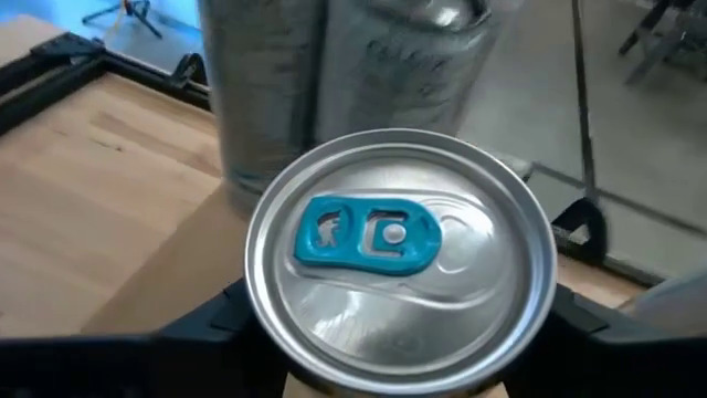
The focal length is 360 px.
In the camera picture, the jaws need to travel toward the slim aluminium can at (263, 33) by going up.
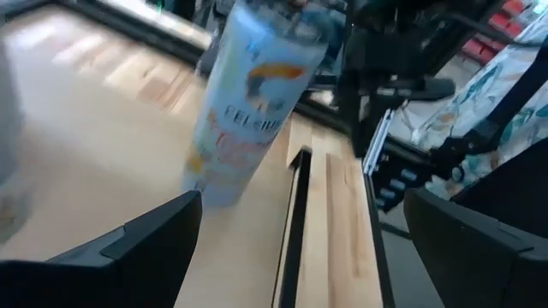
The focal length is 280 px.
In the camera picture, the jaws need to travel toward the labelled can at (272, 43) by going up.
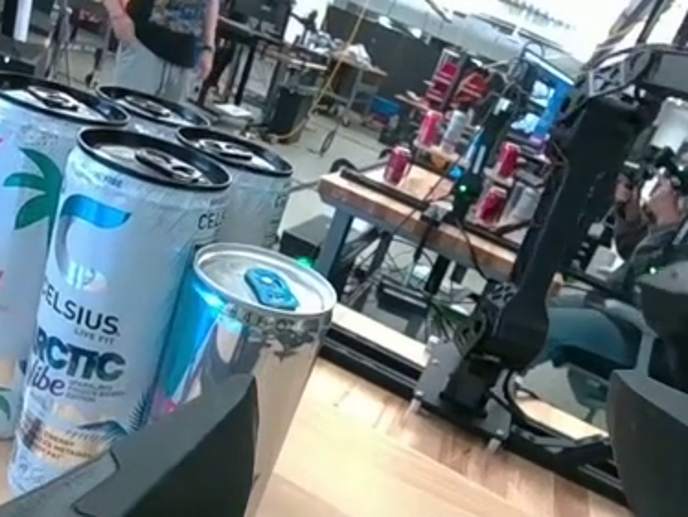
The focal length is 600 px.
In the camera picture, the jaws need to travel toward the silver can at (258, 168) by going up.
